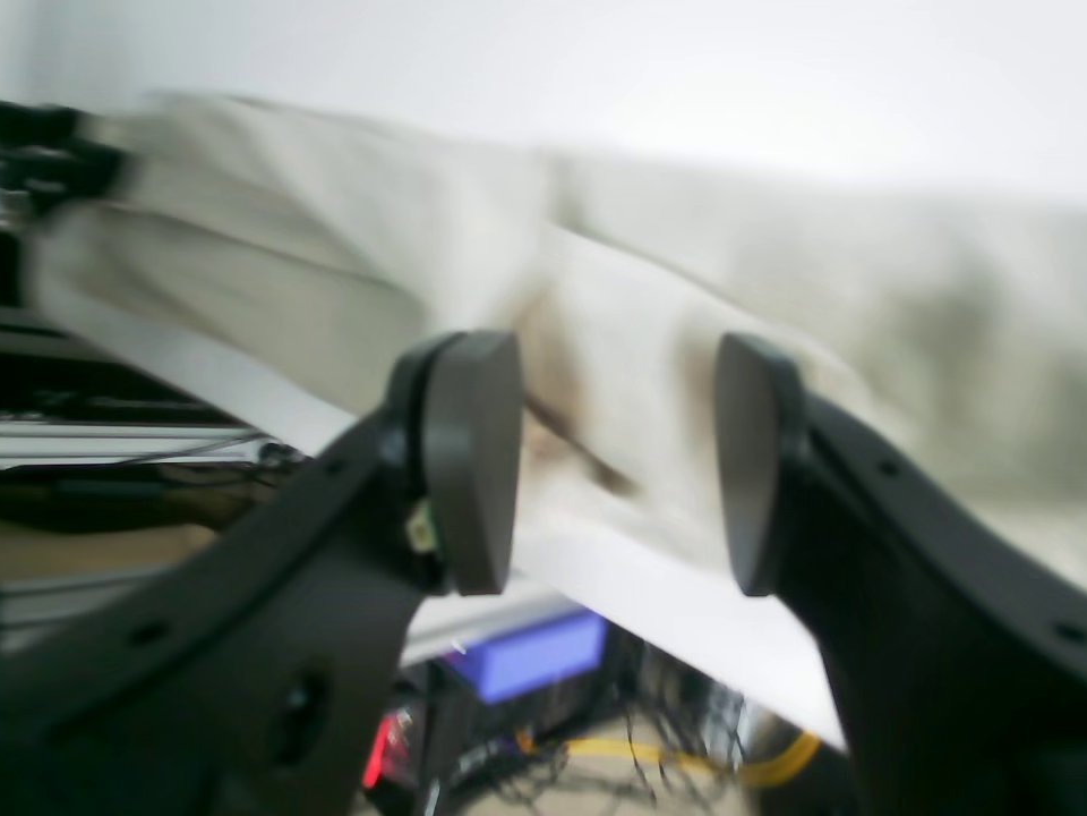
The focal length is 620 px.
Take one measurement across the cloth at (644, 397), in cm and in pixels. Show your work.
True size ≈ 14.2 cm
Edge pixels: (627, 531), (675, 167)
Size in pixels = √((675 - 627)² + (531 - 167)²) = 367 px
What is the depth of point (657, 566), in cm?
23.8
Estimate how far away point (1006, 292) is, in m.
0.177
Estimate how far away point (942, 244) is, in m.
0.187
